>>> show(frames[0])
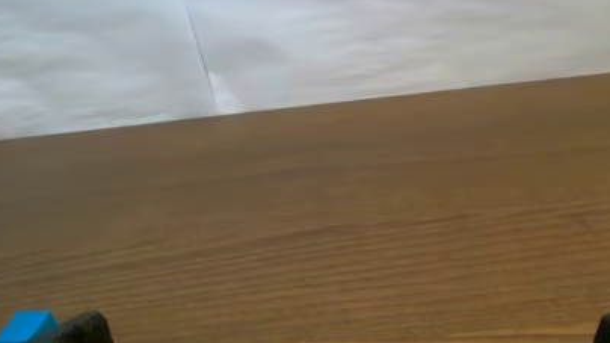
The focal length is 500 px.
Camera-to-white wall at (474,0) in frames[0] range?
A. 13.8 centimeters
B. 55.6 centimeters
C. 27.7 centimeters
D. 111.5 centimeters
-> B.
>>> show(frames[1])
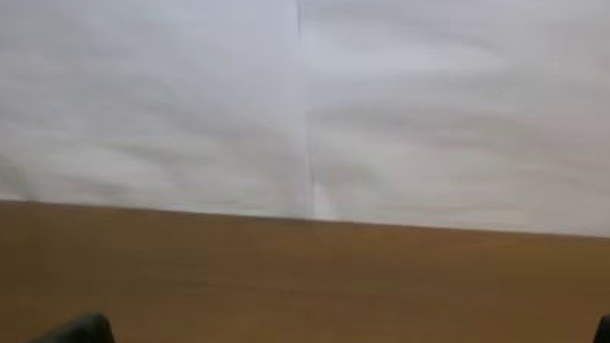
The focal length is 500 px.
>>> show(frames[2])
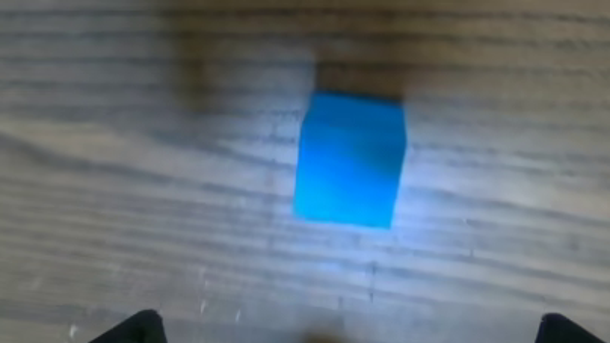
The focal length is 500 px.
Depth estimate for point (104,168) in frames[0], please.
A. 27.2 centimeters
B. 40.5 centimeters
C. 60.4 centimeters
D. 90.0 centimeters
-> C.
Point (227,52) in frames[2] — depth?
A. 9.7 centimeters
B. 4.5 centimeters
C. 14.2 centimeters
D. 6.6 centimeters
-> C.
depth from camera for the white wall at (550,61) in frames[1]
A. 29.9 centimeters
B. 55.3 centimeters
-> B.
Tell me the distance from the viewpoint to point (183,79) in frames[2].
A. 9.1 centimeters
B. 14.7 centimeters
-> B.
